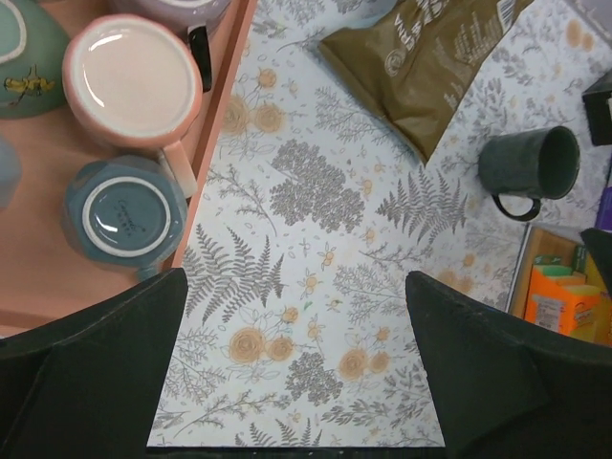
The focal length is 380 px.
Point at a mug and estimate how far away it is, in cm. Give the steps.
Pixel: (534, 164)
Edge pixels: (523, 132), (538, 213)
Span in the image = √((538 − 523)² + (213 − 132)²) = 82 px
True span ≈ 10.5 cm
Depth = focal length × true span ÷ span in the image = 380 × 10.5 ÷ 82 = 48.7 cm
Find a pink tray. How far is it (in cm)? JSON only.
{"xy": [48, 282], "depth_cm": 30.1}
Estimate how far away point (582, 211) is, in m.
0.65
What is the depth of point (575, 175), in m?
0.48
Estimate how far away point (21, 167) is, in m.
0.28
